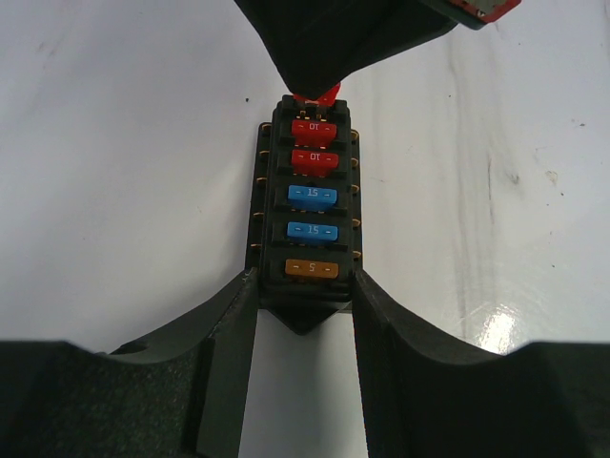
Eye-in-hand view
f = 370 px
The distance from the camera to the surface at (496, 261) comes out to 7.2 inches.
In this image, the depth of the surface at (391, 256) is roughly 7.0 inches.
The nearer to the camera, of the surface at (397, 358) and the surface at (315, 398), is the surface at (397, 358).
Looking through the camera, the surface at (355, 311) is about 5.2 inches away.
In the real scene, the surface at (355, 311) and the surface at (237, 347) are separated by 1.9 inches, point to point.
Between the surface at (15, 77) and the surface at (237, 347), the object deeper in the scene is the surface at (15, 77).
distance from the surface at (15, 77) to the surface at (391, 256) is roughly 8.5 inches
